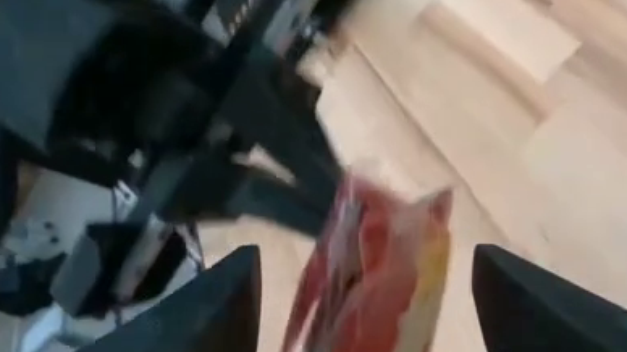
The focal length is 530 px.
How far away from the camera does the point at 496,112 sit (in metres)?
0.42

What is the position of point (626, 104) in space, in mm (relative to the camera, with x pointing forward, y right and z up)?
(342, 209, 48)

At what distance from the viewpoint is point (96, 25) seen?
0.15 meters

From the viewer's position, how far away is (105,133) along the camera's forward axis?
19.2 centimetres

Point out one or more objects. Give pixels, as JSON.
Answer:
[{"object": "bag", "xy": [361, 333]}]

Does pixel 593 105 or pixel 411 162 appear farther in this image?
pixel 411 162

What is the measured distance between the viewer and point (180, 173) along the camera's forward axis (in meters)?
0.19

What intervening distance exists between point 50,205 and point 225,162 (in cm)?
442.0

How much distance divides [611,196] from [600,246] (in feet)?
0.11

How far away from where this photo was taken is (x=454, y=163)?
435 millimetres

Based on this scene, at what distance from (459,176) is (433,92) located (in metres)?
0.10

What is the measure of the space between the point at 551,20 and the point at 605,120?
0.10 meters

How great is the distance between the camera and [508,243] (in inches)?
14.72

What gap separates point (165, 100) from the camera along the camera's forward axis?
0.19 m

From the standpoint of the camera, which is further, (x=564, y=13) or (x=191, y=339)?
(x=564, y=13)

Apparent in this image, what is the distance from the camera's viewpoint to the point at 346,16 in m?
0.64

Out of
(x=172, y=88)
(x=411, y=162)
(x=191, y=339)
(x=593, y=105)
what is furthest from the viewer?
(x=411, y=162)

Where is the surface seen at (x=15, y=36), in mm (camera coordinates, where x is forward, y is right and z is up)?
(154, -87, 41)
